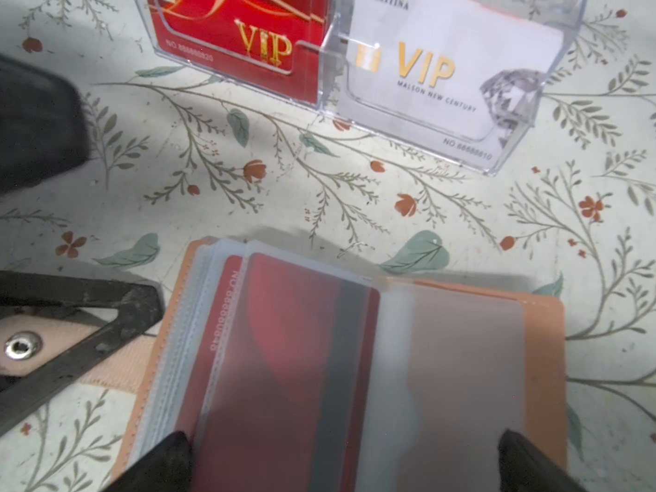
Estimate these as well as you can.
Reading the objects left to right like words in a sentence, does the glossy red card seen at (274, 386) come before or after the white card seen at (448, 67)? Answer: Before
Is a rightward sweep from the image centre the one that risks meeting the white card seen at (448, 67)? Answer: Yes
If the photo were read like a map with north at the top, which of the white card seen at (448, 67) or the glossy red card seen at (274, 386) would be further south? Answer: The glossy red card
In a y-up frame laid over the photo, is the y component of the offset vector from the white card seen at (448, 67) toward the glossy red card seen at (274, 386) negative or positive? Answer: Negative
